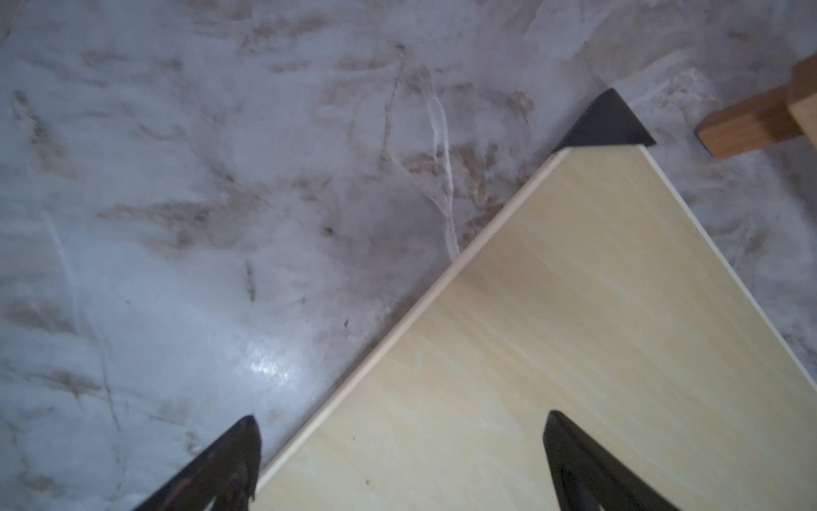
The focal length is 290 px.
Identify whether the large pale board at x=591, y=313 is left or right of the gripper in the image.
That's right.
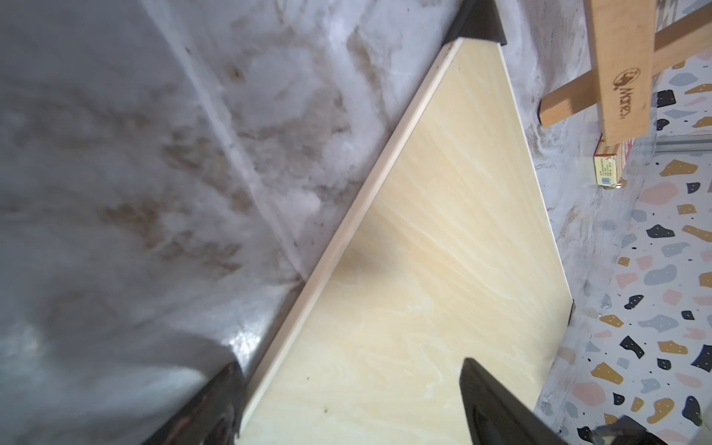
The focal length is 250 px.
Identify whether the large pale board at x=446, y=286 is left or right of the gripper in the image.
That's right.
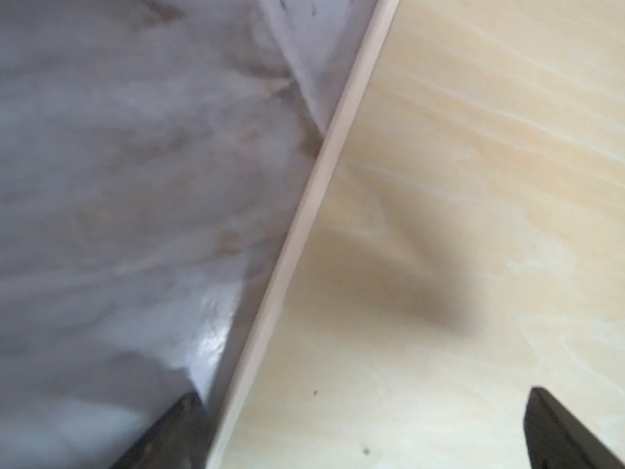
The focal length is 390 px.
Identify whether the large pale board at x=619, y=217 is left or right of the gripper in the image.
That's right.
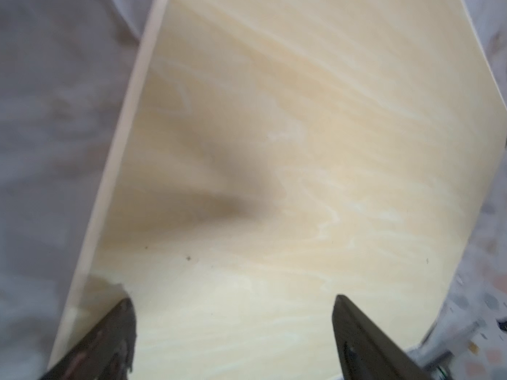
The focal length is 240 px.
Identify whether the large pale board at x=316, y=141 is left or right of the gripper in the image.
That's right.
